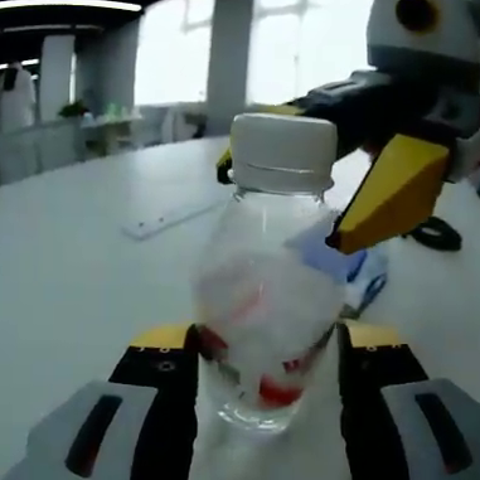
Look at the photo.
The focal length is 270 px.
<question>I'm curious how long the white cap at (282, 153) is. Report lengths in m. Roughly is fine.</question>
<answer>0.03 m</answer>
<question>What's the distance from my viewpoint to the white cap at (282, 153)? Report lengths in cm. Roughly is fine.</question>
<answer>7 cm</answer>
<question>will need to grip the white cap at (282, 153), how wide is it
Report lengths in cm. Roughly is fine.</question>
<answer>2 cm</answer>
